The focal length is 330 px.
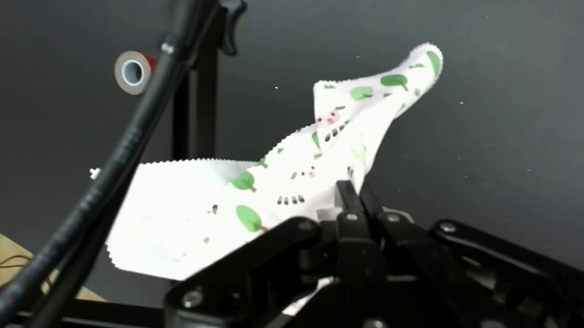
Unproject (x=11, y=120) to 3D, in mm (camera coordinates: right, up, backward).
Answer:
(-425, 67, -503)

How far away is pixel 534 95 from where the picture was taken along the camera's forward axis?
1.130 ft

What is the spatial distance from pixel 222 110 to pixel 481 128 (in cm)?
30.0

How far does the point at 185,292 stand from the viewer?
0.086 metres

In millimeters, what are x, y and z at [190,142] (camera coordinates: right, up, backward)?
(-136, 30, -441)

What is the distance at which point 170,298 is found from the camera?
0.277 ft

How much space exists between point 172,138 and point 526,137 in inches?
16.44

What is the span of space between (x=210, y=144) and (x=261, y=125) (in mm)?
75

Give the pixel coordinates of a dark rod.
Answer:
[132, 131]

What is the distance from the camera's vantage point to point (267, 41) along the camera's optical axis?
1.291ft

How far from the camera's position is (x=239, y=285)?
90 millimetres

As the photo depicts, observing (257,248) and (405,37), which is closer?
(257,248)

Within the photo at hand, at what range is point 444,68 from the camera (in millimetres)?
358

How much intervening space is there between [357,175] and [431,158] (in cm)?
24.3

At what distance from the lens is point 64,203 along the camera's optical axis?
51.3 cm

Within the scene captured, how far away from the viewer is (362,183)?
0.164 m

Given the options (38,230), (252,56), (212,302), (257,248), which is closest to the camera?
(212,302)

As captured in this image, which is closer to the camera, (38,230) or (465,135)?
(465,135)
